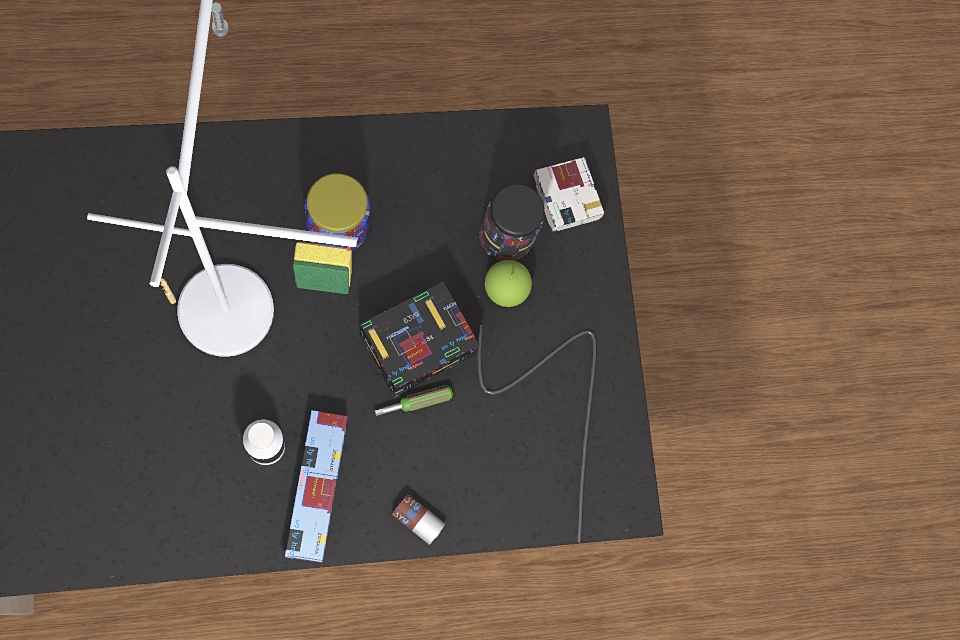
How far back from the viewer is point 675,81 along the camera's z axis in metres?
2.37

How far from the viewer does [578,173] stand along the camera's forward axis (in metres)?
1.62

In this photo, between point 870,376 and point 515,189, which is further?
point 870,376

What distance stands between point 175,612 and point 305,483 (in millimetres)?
697

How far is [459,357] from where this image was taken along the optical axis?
152.2 centimetres

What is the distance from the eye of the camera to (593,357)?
5.206 ft

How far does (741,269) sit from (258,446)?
46.70 inches

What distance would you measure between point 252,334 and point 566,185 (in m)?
0.46

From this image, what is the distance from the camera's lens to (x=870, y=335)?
2287mm

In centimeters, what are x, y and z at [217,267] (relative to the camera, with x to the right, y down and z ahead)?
(-34.1, -6.8, 154.9)

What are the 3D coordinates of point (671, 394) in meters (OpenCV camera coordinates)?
(0.356, 0.138, 2.215)

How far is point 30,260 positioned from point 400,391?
19.97 inches

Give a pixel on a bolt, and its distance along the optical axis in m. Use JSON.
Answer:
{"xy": [219, 21], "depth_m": 1.153}

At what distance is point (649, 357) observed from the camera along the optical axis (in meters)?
2.23

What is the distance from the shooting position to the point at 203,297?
5.046 feet

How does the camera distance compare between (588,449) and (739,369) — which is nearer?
(588,449)

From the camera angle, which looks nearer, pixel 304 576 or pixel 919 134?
pixel 304 576

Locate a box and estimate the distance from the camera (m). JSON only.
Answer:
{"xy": [568, 194], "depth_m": 1.613}

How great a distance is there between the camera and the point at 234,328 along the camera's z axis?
60.35 inches
